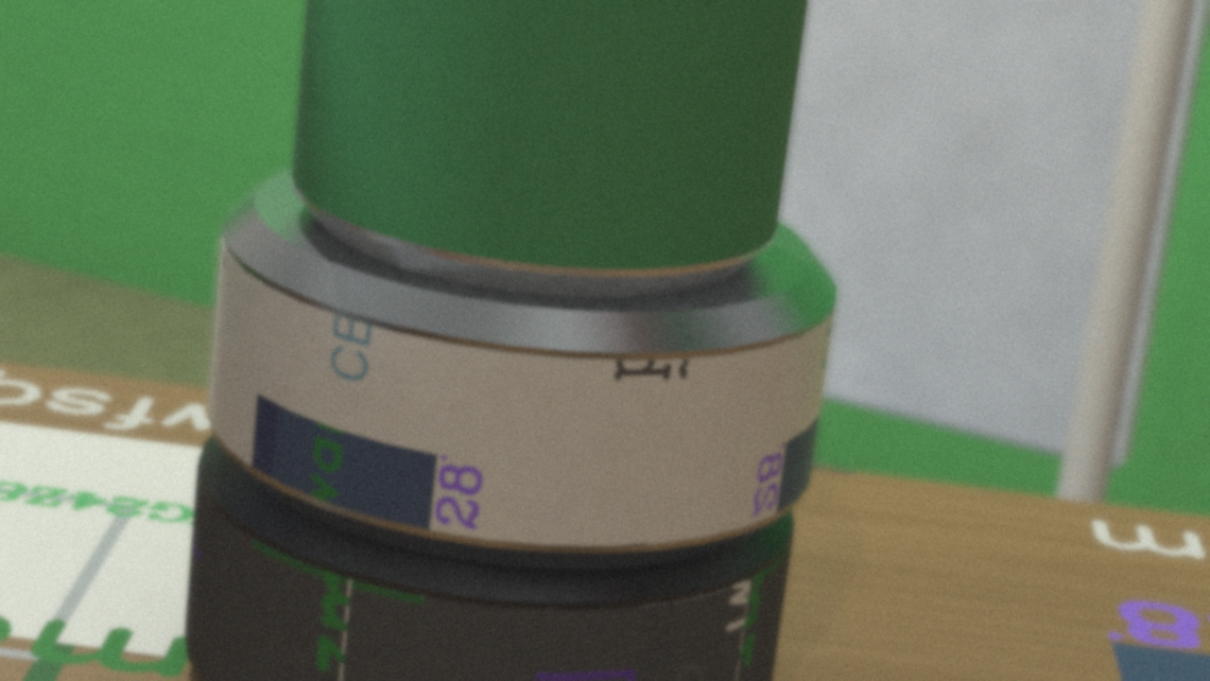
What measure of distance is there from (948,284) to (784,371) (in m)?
1.335

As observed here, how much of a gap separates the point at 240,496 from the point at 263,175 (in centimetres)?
306.5

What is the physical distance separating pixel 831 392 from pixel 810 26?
8.70 inches

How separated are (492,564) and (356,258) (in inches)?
1.69

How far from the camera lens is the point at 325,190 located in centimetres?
37.5

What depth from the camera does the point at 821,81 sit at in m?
1.705

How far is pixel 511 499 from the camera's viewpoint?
36.7 centimetres

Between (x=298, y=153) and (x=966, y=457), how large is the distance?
2806 mm

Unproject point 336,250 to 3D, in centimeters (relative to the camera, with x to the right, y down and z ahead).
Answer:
(-3.5, -1.2, 37.7)

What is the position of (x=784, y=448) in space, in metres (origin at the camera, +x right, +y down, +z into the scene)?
(0.024, 0.014, 0.386)

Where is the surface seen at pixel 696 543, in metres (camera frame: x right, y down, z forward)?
(0.012, 0.026, 0.377)

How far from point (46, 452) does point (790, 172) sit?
1.258m

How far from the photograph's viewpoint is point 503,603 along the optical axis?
37.4 centimetres

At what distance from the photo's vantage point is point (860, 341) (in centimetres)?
173.3

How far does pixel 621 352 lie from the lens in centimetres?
36.3

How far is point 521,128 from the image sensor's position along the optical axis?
35.8 centimetres

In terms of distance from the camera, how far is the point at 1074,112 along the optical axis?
164.7 cm

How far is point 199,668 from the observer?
1.320ft
